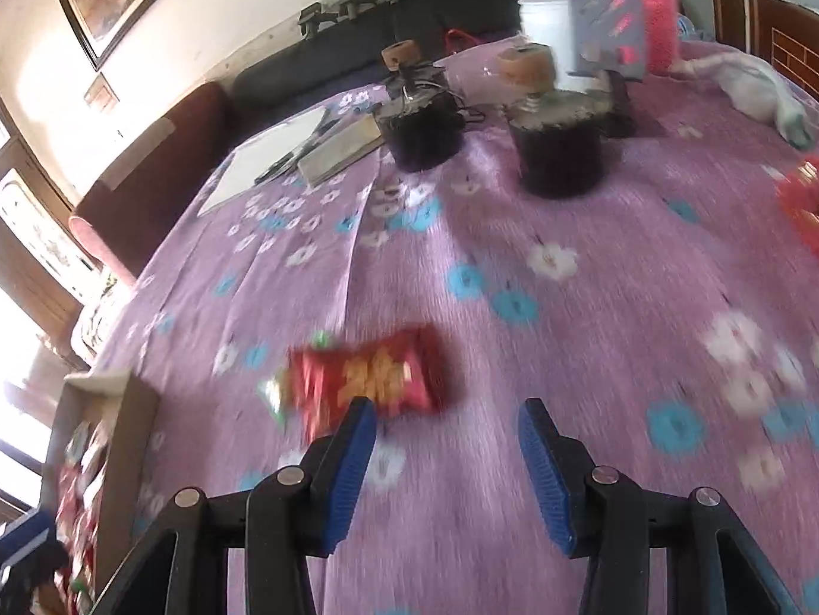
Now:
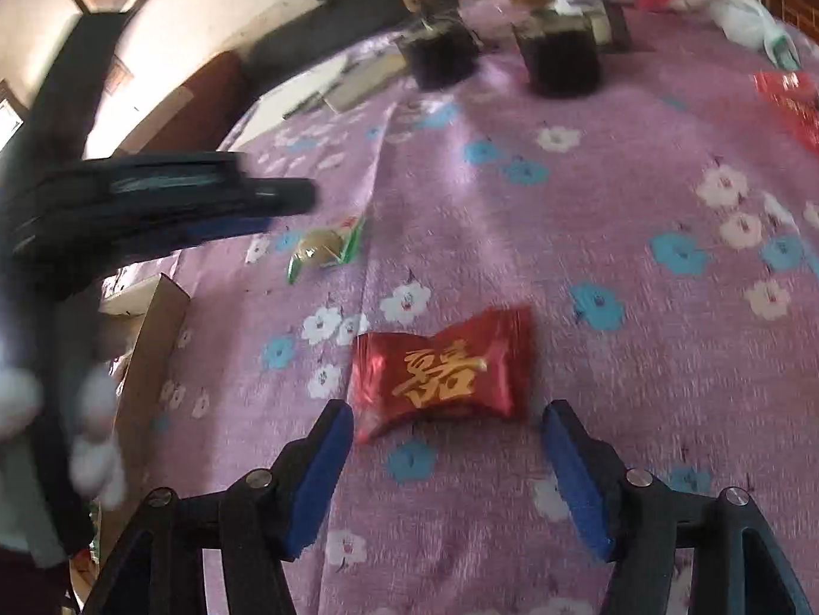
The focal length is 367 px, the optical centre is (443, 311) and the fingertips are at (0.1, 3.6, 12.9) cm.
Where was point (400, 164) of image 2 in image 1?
[374, 278]
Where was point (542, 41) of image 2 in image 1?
[539, 134]
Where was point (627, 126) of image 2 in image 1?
[630, 247]
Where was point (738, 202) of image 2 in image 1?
[746, 357]
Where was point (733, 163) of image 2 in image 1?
[744, 303]
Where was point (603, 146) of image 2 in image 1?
[602, 273]
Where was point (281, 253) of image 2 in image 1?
[250, 370]
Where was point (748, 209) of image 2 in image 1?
[755, 366]
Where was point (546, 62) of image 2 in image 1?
[541, 155]
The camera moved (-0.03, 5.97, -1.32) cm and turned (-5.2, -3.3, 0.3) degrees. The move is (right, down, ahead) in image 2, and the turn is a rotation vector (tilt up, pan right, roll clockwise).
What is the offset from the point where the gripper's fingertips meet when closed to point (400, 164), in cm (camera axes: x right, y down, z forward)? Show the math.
Same point in image 1: (374, 278)
Lens distortion: too large to triangulate
Depth by eye ≈ 23.3 cm
Right of the camera ≈ -2.9 cm
Down from the camera ≈ -9.9 cm
Offset = (right, down, depth) − fingertips = (-2.9, -9.9, 23.3) − (0.1, 3.6, 12.9) = (-3.0, -13.5, 10.4) cm
Between the fingers? no
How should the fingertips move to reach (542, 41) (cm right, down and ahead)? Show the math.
Same point in image 1: (539, 134)
Lens distortion: too large to triangulate
Depth by eye ≈ 18.7 cm
Right of the camera ≈ 6.5 cm
Down from the camera ≈ -17.7 cm
Offset = (right, down, depth) − fingertips = (6.5, -17.7, 18.7) − (0.1, 3.6, 12.9) = (6.4, -21.3, 5.8) cm
Between the fingers? no
